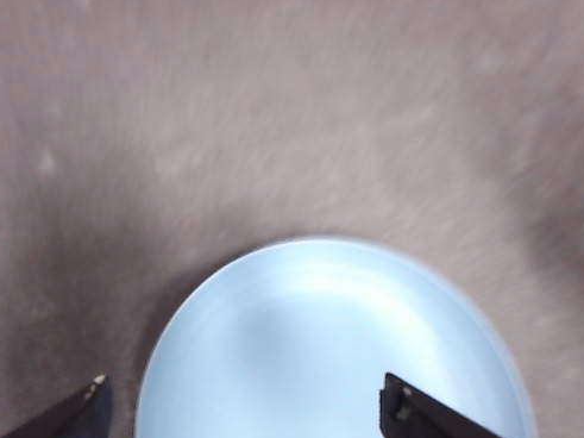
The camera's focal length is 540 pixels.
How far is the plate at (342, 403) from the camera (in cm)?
27.8
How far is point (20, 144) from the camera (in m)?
0.32
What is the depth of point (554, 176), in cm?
37.1
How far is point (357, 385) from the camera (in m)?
0.30
